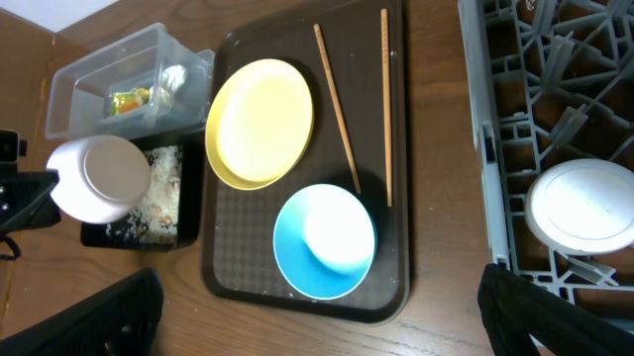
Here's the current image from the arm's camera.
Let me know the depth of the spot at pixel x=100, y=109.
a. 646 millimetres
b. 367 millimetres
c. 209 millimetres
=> a
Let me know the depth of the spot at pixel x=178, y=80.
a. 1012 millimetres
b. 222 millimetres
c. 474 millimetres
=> c
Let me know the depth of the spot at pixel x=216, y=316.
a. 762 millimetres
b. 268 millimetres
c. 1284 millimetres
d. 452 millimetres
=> d
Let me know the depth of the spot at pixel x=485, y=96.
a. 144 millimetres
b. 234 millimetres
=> b
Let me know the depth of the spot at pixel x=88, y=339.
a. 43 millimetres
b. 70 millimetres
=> b
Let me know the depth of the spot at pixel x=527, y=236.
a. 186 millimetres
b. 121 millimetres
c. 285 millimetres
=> c
